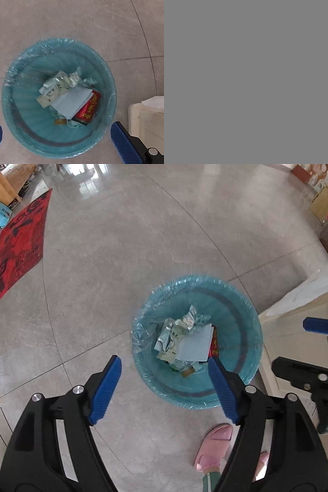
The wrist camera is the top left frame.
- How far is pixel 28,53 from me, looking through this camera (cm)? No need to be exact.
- 26 cm.
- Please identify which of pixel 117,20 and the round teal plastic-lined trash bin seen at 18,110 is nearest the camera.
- The round teal plastic-lined trash bin seen at 18,110.
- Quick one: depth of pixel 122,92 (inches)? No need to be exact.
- 18 in.
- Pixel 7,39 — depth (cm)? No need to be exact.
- 57 cm.
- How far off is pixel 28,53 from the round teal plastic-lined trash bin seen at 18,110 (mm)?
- 134 mm.
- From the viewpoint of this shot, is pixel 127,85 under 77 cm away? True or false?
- True.
